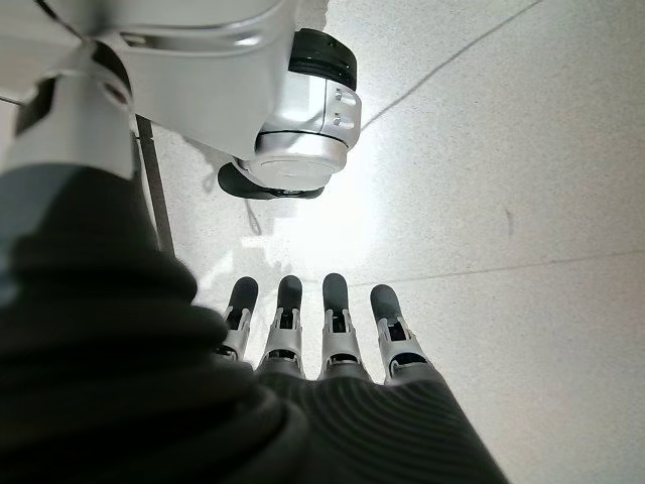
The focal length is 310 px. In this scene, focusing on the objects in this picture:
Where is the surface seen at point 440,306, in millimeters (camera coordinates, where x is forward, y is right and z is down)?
(578, 252, 149)

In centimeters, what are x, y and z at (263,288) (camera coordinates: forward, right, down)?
(56.6, -6.7, 11.7)

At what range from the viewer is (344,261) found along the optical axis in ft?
1.844

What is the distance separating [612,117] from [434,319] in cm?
45.2

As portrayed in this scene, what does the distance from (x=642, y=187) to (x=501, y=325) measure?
339mm

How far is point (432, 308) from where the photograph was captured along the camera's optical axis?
57.8 centimetres

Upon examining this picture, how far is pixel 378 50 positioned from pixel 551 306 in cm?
54.1

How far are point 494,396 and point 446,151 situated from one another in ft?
1.519

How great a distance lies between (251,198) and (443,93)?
0.362 m

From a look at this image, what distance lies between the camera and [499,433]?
0.615 metres

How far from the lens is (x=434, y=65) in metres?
0.524

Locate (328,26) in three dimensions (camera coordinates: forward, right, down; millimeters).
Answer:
(506, 42, -309)

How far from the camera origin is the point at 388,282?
569mm

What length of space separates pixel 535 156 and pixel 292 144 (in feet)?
1.715

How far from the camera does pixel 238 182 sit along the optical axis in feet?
1.668

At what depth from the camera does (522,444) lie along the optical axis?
62.0 centimetres

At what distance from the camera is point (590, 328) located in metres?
0.594

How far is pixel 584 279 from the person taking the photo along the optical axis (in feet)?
1.906
